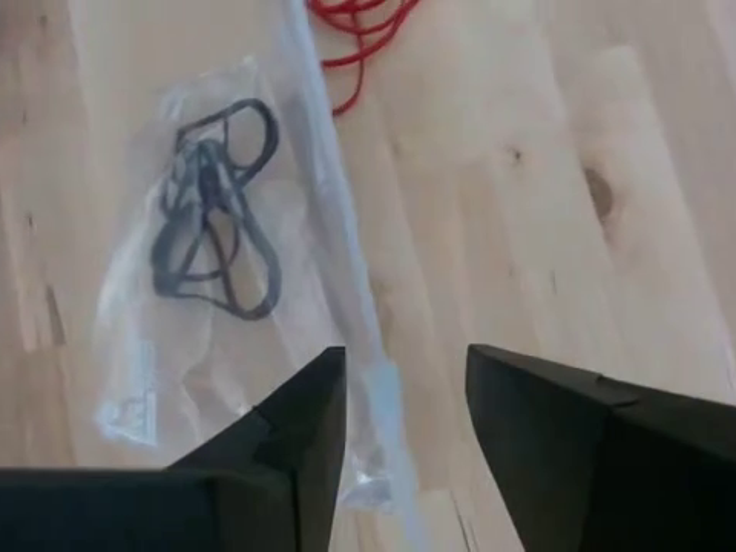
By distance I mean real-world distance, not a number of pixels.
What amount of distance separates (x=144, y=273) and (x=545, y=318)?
7.11 inches

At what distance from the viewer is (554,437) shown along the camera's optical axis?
7.2cm

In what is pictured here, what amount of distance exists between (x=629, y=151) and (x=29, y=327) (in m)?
0.286

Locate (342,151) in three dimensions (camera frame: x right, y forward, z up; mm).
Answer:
(-12, 231, 58)

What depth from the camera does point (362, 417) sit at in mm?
215

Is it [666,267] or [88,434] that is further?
[666,267]

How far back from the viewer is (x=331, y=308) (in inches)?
8.70

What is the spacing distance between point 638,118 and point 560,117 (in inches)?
1.53

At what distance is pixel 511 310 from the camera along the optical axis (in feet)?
0.739

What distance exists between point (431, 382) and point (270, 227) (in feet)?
0.327

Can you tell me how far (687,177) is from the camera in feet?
0.784

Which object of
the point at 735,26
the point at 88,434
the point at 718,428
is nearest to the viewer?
the point at 718,428

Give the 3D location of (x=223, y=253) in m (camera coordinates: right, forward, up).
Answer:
(-0.065, 0.222, 0.010)

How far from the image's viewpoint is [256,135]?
230 millimetres

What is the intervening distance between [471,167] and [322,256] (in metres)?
0.081

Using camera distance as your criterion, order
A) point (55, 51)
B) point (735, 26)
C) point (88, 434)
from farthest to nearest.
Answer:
point (735, 26), point (55, 51), point (88, 434)

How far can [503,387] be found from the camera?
0.283ft

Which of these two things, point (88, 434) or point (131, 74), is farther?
point (131, 74)

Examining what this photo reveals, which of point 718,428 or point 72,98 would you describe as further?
point 72,98

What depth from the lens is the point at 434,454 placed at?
0.704 ft

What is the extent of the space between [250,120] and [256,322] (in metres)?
0.094

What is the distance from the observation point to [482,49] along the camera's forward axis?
242mm

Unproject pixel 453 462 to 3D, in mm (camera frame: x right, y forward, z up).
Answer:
(37, 215, -81)
